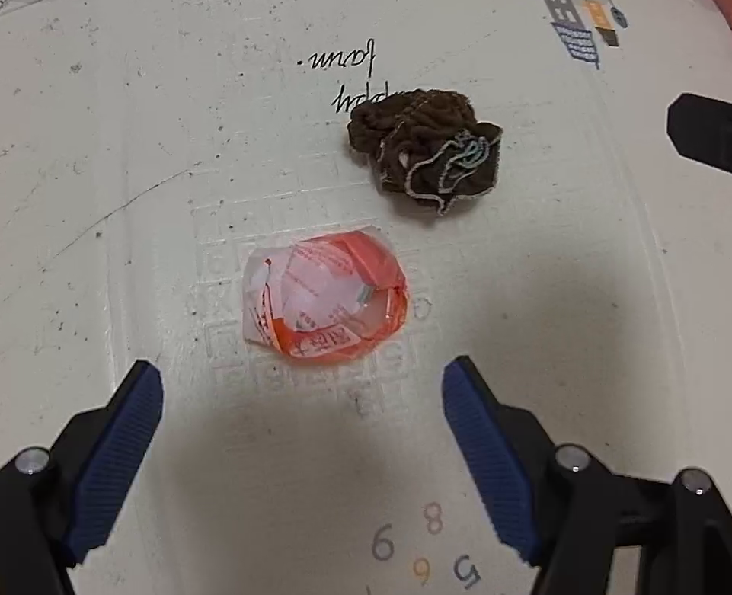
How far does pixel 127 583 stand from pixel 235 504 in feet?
0.319

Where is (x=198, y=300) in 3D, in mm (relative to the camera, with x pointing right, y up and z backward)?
(-103, -3, -275)

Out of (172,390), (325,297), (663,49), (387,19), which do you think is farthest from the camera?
(663,49)

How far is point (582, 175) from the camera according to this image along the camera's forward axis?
13.20 inches

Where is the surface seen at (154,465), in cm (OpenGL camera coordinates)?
(-12.5, -10.7, -25.2)

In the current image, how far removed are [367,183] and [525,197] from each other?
118 mm

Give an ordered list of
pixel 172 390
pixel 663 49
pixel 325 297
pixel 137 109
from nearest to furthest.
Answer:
pixel 325 297 → pixel 172 390 → pixel 137 109 → pixel 663 49

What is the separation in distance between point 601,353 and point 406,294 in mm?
158

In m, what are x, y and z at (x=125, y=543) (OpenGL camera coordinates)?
(-0.144, -0.162, -0.238)

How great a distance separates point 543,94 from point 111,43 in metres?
0.357

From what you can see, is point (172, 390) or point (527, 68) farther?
point (527, 68)

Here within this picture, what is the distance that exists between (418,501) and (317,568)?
76 millimetres

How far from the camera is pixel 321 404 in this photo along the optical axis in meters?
0.276

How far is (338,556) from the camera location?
0.851ft

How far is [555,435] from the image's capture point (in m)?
0.295

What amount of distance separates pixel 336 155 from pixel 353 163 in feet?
0.042

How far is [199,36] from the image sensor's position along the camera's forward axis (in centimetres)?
30.4

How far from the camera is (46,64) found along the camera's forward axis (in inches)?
10.96

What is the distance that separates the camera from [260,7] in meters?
0.316

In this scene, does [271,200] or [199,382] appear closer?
[199,382]

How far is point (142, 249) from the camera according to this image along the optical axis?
0.273m

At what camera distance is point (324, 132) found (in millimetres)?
309

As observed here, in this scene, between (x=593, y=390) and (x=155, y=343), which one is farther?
(x=593, y=390)
